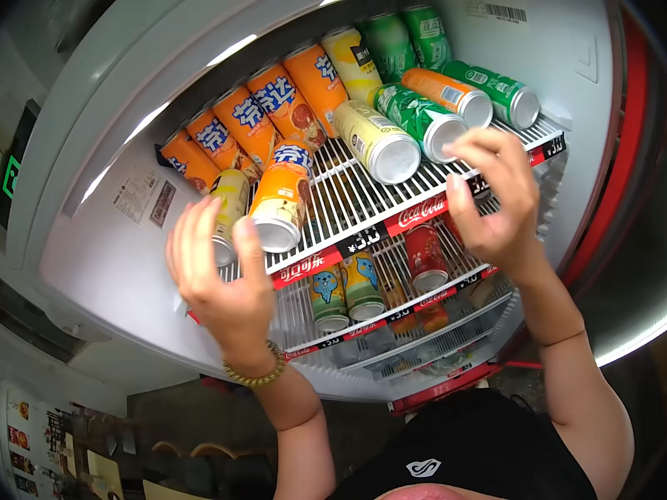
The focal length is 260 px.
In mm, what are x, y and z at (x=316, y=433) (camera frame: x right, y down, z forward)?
(-21, 266, 302)

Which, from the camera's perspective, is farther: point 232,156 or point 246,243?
point 232,156

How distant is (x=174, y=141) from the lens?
297mm

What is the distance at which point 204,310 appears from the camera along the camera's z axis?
186 mm

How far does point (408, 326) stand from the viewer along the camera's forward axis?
1.947ft

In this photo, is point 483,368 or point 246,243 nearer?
point 246,243

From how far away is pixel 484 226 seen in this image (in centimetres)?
18.6

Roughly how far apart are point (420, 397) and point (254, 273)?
1165mm

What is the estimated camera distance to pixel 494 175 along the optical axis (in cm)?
15.7

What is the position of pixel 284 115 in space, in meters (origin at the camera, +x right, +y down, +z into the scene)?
(-0.064, -0.181, 0.307)

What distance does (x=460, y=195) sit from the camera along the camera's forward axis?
7.21 inches

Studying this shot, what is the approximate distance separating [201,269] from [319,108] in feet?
0.865

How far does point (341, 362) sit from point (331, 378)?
0.055 metres

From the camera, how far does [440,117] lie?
0.649ft

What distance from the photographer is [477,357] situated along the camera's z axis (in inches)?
39.78

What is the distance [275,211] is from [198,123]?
204 mm

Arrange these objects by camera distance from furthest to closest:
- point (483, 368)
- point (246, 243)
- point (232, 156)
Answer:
point (483, 368) → point (232, 156) → point (246, 243)

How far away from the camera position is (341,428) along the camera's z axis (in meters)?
1.460

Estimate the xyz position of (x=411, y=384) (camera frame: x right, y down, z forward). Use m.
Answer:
(0.380, 0.644, 1.072)

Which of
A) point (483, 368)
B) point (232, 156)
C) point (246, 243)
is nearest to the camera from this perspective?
point (246, 243)

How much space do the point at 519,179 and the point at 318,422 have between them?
0.396m

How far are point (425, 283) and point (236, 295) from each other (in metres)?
0.289
